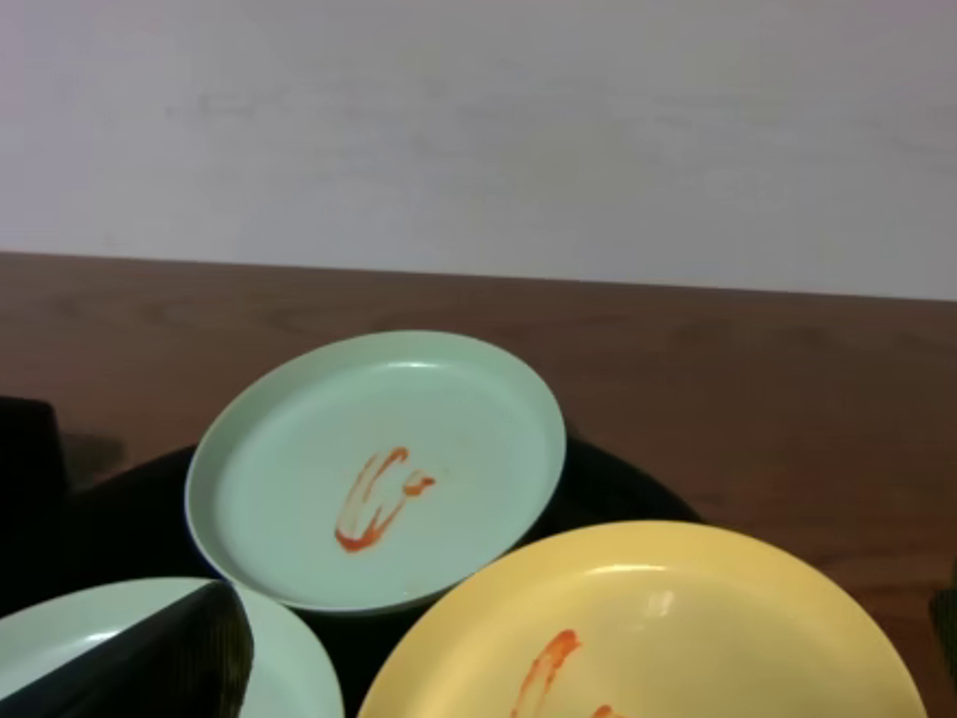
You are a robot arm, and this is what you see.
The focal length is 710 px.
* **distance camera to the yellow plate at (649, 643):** 27.7 centimeters.
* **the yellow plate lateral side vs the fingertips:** Right.
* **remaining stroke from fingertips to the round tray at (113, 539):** 20.1 centimeters.
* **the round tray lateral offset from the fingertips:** Left 22.4 centimeters.
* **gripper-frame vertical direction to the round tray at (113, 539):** Down.
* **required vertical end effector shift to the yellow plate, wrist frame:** Down 14.1 centimeters.
